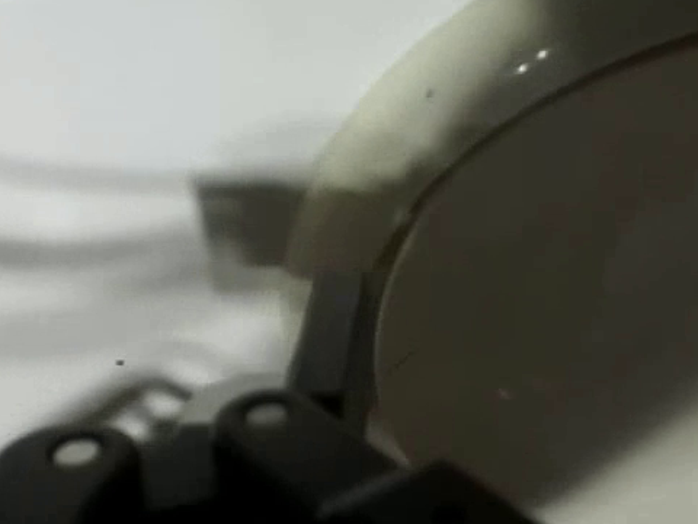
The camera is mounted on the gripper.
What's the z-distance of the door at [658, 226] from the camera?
Roughly 8.1 in.
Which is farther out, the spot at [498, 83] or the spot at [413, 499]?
The spot at [498, 83].
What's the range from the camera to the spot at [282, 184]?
Roughly 7.8 in.
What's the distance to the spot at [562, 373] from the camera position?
Roughly 9.0 in.
